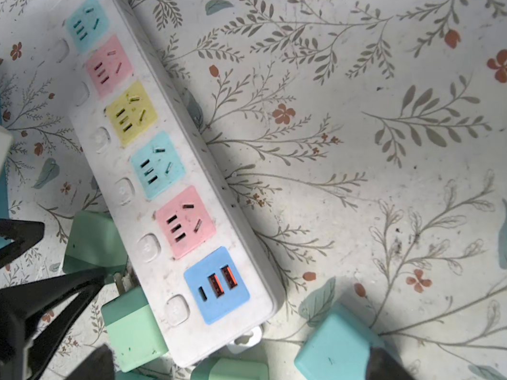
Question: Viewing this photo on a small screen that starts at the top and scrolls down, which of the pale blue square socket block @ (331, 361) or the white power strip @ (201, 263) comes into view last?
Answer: the pale blue square socket block

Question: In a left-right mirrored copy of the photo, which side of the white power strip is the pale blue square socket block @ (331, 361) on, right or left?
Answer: left

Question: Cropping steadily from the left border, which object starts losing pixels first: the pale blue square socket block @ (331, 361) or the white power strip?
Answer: the white power strip

